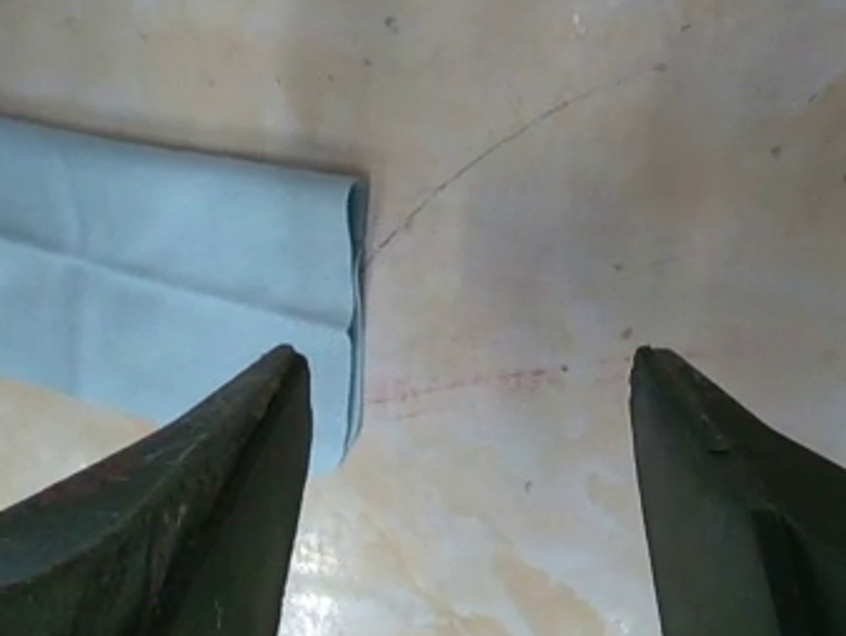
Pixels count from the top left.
remaining fingertip advance to the light blue cloth at (x=103, y=271) (meters)?
It's 0.055 meters.
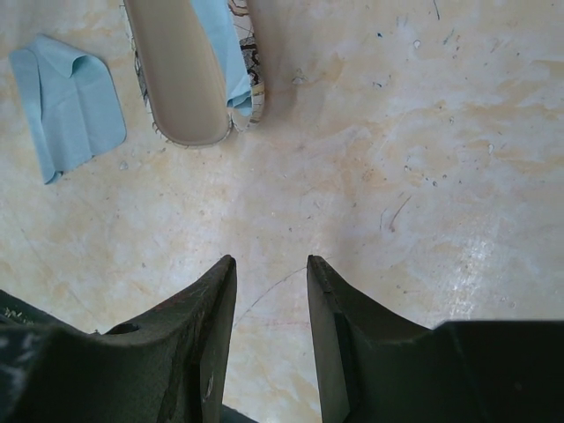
remaining fingertip advance to the light blue cloth at (x=65, y=85) (meters)?
It's 0.220 meters.
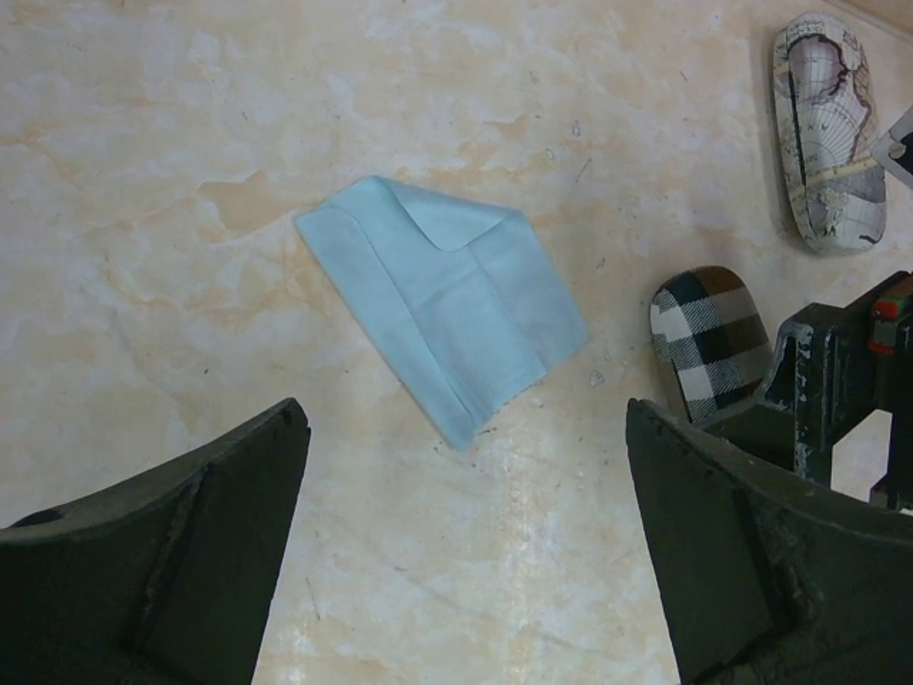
remaining fingertip advance to the light blue cloth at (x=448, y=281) (meters)?
It's 0.129 meters.
